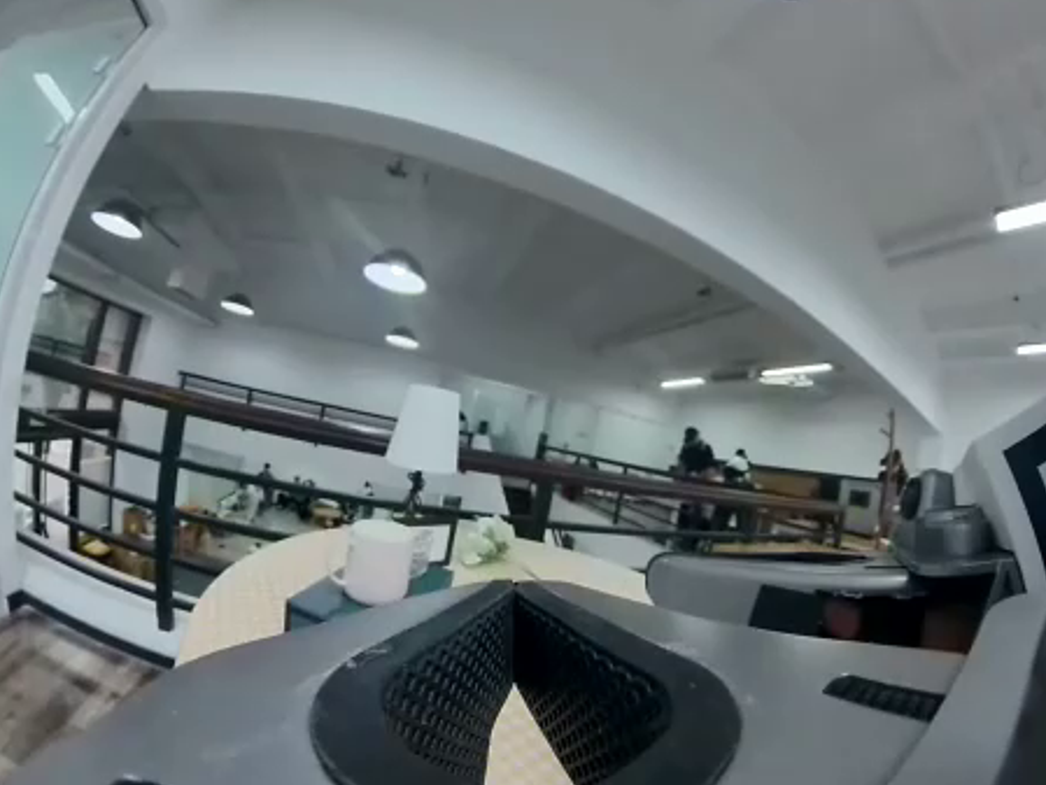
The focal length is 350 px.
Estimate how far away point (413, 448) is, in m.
0.68
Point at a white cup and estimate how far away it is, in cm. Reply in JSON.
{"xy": [380, 555], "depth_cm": 39.5}
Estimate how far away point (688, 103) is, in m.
1.42
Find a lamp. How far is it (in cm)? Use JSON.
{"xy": [427, 439], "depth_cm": 68.9}
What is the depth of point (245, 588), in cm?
42.4
